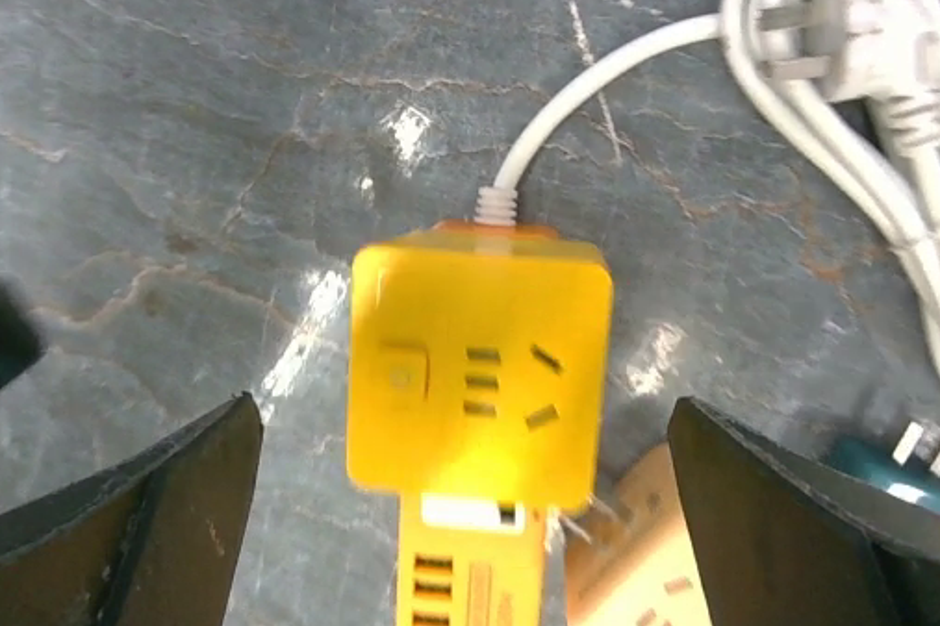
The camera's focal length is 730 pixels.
In distance from the camera, the orange power strip at column 464, row 621 compared with the yellow cube plug at column 479, row 362 is farther.
Sliding the yellow cube plug at column 479, row 362 over to the orange power strip at column 464, row 621 would move it in the image in this vertical direction: down.
